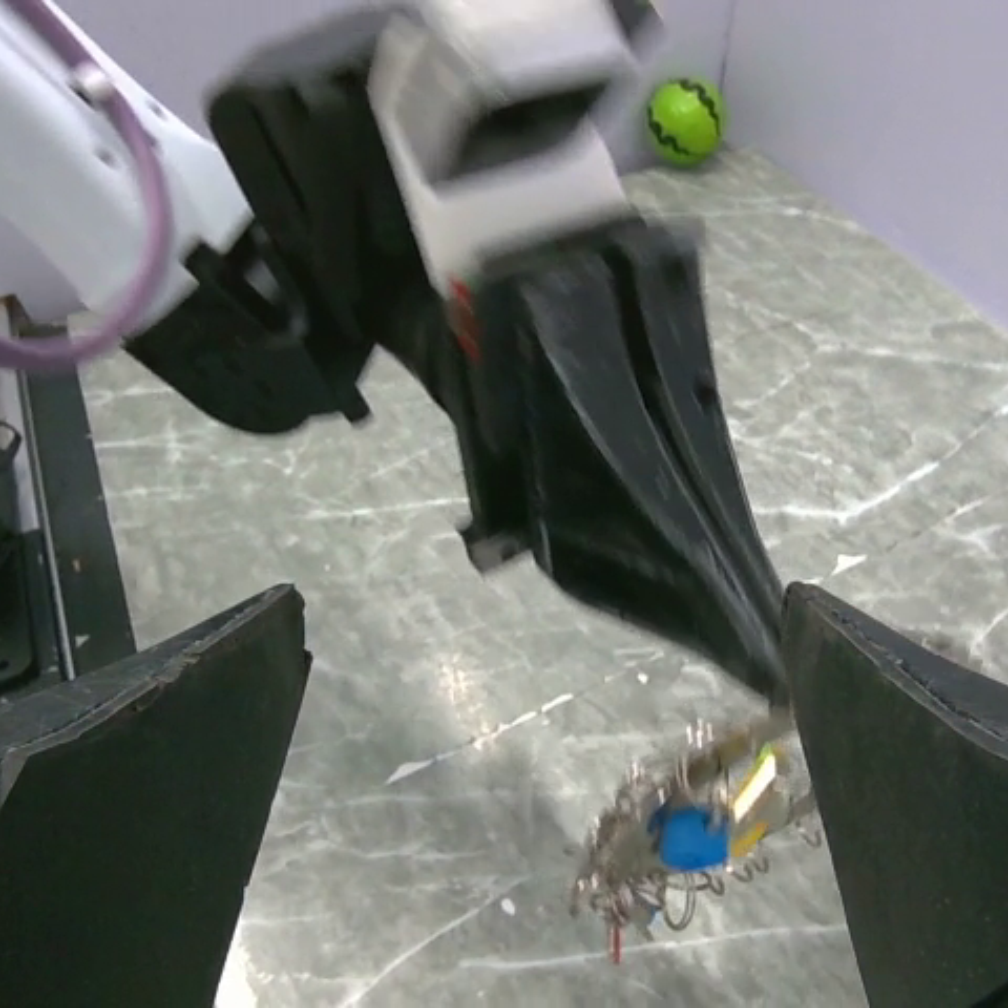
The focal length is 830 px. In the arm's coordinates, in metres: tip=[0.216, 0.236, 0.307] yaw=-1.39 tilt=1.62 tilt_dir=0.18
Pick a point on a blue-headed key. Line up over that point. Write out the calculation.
Blue-headed key: at (685, 832)
Going straight down, the gripper lands at: (548, 994)
Gap right in the image ≈ 0.035 m
Gap up in the image ≈ -0.007 m, ignoring height (the point only appears above the landing spot because of the viewpoint)
Image right, in the arm's axes = (cos(yaw), sin(yaw)) = (cos(-1.39), sin(-1.39)) = (0.180, -0.984)
Image up, in the arm's axes = (-sin(yaw), cos(yaw)) = (0.984, 0.180)
Move = gap right × image right + gap up × image up = 0.035 × (0.180, -0.984) + (-0.007) × (0.984, 0.180) = (-0.001, -0.036) m
New position = tip + move = (0.216, 0.236) + (-0.001, -0.036) = (0.215, 0.200) m
Distance to move = √((-0.001)² + (-0.036)²) = 0.036 m
Already lined up (within 0.02 m)? 0.036 ≥ 0.02, so no
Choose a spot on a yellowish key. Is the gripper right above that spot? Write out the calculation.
Yellowish key: at (754, 788)
Going straight down, the gripper lands at: (548, 994)
Gap right in the image ≈ 0.053 m
Gap up in the image ≈ 0.001 m
Image right, in the arm's axes = (cos(yaw), sin(yaw)) = (cos(-1.39), sin(-1.39)) = (0.180, -0.984)
Image up, in the arm's axes = (-sin(yaw), cos(yaw)) = (0.984, 0.180)
Move = gap right × image right + gap up × image up = 0.053 × (0.180, -0.984) + 0.001 × (0.984, 0.180) = (0.011, -0.052) m
New position = tip + move = (0.216, 0.236) + (0.011, -0.052) = (0.227, 0.184) m
Distance to move = √(0.011² + (-0.052)²) = 0.053 m
Lined up (within 0.02 m)? 0.053 ≥ 0.02, so no
